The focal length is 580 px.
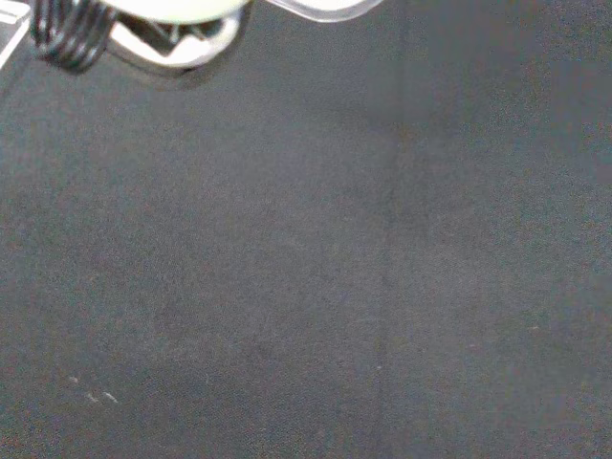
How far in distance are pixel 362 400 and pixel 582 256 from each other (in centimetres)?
14.1

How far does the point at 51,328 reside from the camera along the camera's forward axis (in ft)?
0.73

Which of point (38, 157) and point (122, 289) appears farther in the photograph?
point (38, 157)

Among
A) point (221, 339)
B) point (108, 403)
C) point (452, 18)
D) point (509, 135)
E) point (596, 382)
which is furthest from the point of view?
point (452, 18)

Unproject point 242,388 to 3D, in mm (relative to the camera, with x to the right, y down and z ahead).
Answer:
(-25, 60, 222)

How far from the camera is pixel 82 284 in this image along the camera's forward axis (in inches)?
9.19

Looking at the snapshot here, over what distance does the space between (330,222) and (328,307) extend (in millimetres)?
45

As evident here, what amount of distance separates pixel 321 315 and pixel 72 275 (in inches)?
4.01

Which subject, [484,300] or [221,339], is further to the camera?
[484,300]

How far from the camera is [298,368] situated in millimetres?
230

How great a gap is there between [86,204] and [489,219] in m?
0.19

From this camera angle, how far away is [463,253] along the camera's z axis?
0.28 meters

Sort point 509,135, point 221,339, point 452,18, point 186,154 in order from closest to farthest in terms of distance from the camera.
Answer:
1. point 221,339
2. point 186,154
3. point 509,135
4. point 452,18

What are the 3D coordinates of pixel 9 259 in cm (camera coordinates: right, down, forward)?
(-11.9, 1.2, 23.4)

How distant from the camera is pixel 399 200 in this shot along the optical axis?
289 millimetres

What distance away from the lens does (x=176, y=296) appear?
0.24m

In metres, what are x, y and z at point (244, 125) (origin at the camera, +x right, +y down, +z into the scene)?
(-0.033, -0.053, 0.298)

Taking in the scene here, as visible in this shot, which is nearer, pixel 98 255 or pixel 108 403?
pixel 108 403

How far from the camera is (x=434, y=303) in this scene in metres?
0.26

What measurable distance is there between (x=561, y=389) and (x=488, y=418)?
0.124 ft

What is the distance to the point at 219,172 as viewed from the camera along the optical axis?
278mm

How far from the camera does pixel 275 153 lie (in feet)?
0.95
